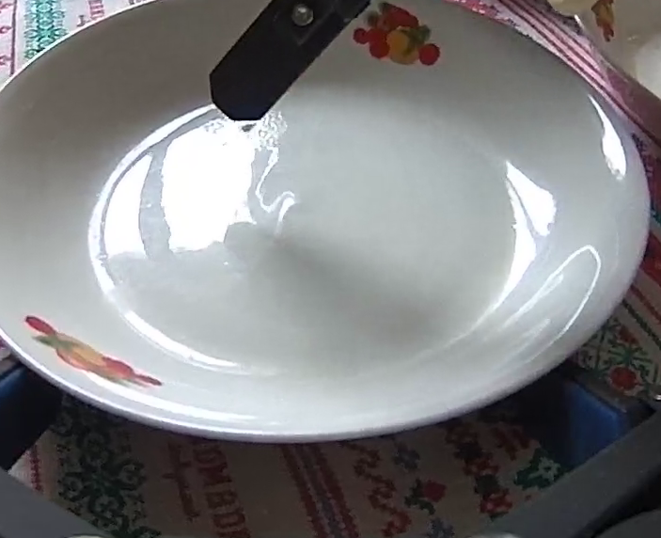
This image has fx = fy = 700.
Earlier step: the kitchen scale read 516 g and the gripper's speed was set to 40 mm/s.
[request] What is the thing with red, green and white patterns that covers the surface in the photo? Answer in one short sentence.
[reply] It is a patterned cloth.
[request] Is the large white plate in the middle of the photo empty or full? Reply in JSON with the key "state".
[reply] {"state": "empty"}
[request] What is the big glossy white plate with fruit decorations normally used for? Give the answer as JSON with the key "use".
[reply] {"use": "serving food"}
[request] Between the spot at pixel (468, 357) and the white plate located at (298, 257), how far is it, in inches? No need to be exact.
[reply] They're about 2 in apart.
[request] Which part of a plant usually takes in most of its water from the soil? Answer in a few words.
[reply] The roots
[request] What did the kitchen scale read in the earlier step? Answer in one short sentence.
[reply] The kitchen scale read 516 g.
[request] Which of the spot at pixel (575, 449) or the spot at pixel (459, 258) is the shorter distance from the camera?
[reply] The spot at pixel (575, 449), it seems.
